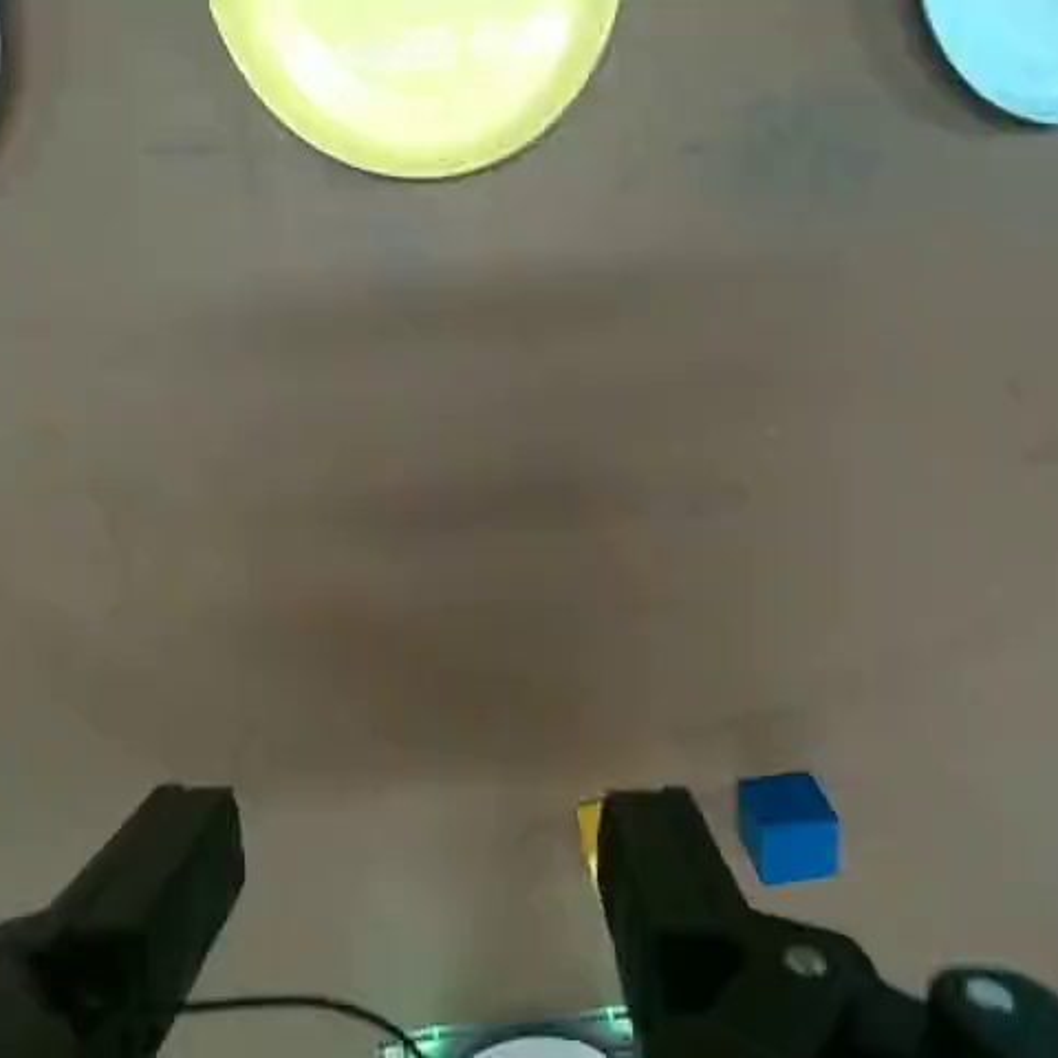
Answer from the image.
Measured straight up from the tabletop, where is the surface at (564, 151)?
0.0 centimetres

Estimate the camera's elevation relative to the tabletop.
45.5 centimetres

